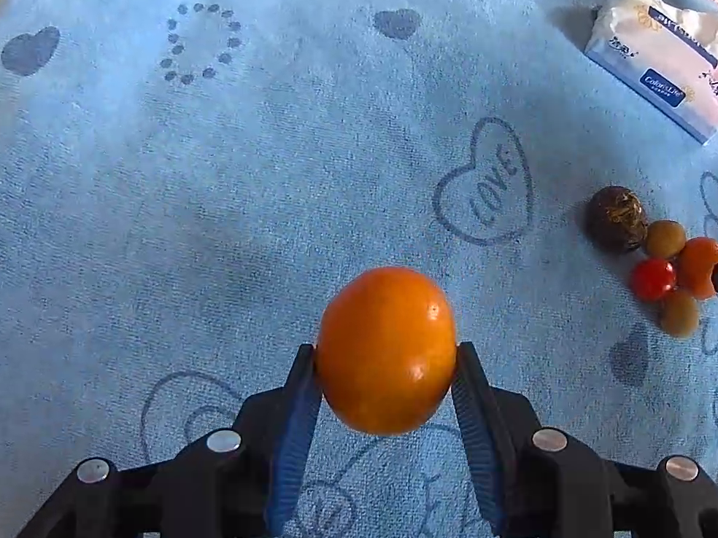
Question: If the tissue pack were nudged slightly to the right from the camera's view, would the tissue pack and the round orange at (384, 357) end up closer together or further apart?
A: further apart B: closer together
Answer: A

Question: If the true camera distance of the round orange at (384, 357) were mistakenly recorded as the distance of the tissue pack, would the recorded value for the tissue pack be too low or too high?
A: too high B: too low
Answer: B

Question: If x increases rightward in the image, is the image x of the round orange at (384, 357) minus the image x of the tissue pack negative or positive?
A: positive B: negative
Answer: B

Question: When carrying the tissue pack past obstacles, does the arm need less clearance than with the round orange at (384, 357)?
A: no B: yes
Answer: A

